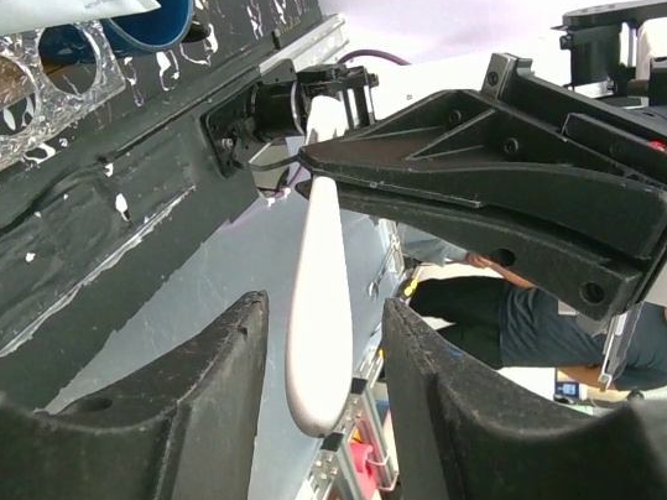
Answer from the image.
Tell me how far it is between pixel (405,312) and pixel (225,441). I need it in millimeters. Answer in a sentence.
In the real scene, pixel (405,312) and pixel (225,441) are separated by 50 mm, point to point.
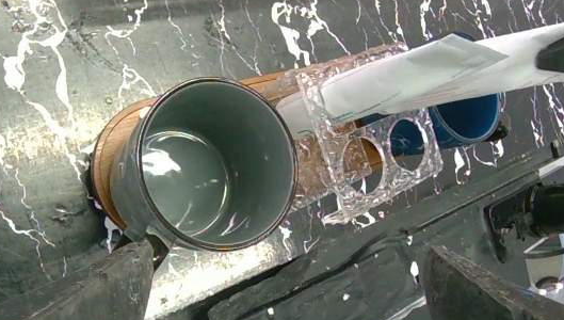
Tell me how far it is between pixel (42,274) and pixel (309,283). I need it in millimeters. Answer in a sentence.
In the real scene, pixel (42,274) and pixel (309,283) are separated by 207 mm, point to point.
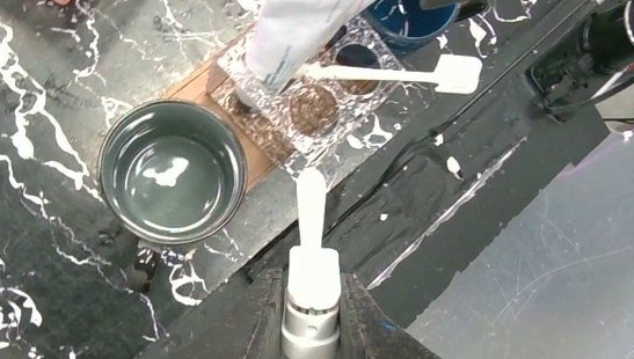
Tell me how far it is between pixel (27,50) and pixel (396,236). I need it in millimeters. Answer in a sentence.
In the real scene, pixel (27,50) and pixel (396,236) are separated by 349 mm, point to point.
